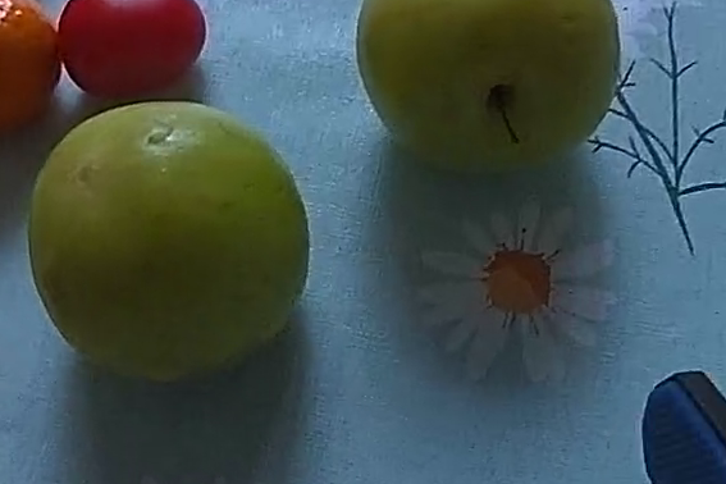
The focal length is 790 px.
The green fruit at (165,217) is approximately 4.9 cm in width.
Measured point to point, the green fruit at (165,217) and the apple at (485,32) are 6.5 cm apart.
